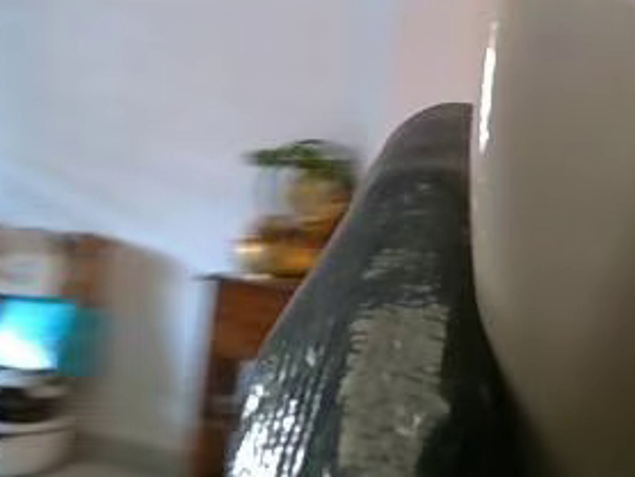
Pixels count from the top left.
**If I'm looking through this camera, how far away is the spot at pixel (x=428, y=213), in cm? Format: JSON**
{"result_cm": 6.4}

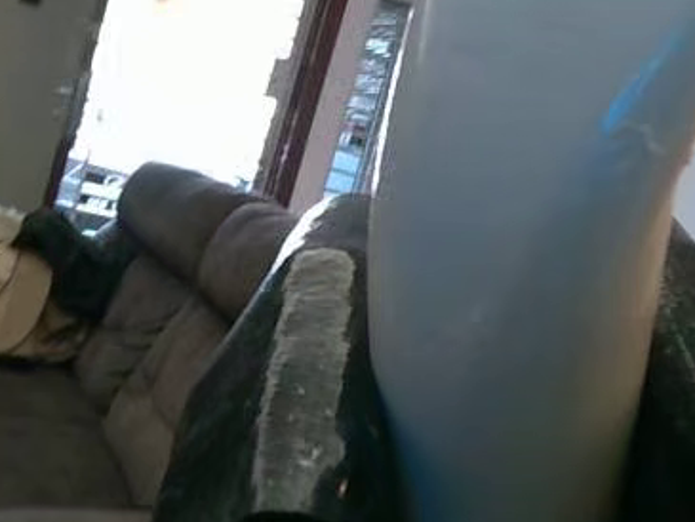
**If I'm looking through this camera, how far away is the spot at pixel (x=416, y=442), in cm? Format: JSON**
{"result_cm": 6.0}

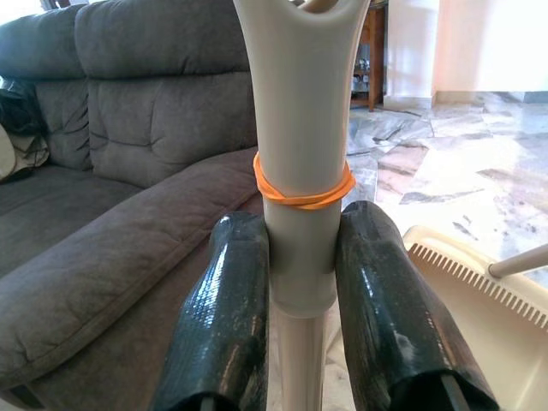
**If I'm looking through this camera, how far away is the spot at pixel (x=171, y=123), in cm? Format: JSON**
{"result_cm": 91.8}

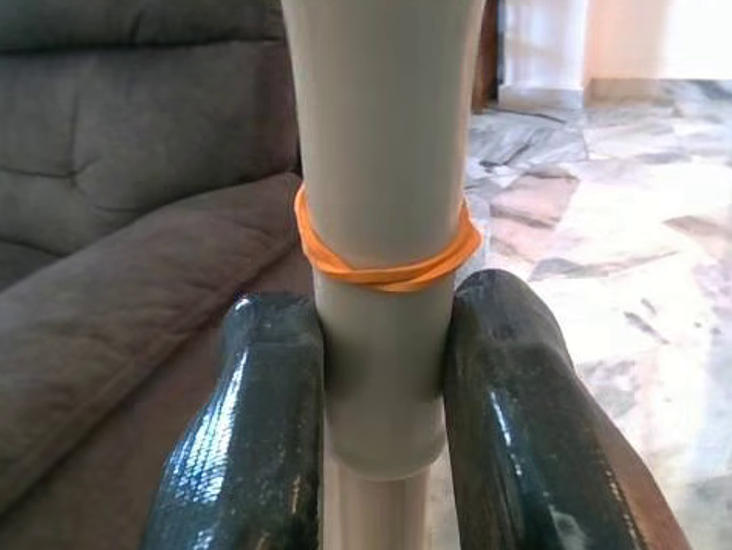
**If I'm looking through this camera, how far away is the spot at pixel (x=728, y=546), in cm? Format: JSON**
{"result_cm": 93.4}

